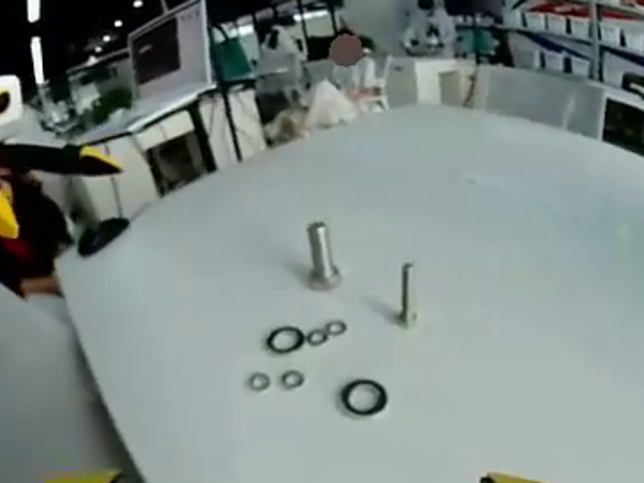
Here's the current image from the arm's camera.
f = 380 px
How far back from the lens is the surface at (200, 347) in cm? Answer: 32.1 centimeters
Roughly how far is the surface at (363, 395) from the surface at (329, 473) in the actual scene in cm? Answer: 6.7 centimeters
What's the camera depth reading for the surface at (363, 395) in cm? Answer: 25.6 centimeters
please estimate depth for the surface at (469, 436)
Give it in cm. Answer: 21.4 centimeters
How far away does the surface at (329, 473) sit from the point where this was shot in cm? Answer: 20.4 centimeters
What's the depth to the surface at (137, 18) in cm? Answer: 358.5 centimeters
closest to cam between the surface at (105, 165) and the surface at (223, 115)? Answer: The surface at (105, 165)
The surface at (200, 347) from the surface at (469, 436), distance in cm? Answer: 24.1 centimeters
